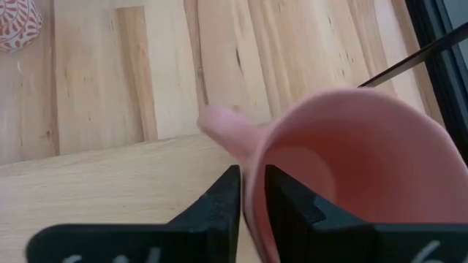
**Question:** I'm aiming for the pink ceramic mug @ (363, 149): left or right from here? Reply in plain English.
**Answer:** Right, as far as I can tell.

**Question:** Before grasping the patterned white mug @ (20, 14), does the gripper need to go left? Return a boolean.
**Answer:** True

**Question:** Going 2.5 inches along the direction the fingers point: short of the patterned white mug @ (20, 14) still? Return a boolean.
**Answer:** True

**Question:** in gripper frame, up/down to the pink ceramic mug @ (363, 149)? Reply in plain English.
**Answer:** 0.2 inches up.

**Question:** how far is the pink ceramic mug @ (363, 149) in front of gripper along the direction its pointing
Reply in plain English.
**Answer:** Around 0.6 inches forward.

**Question:** Self-check: in my camera frame, up or down to aim at the patterned white mug @ (20, 14)? Reply in plain English.
**Answer:** Up, in the image.

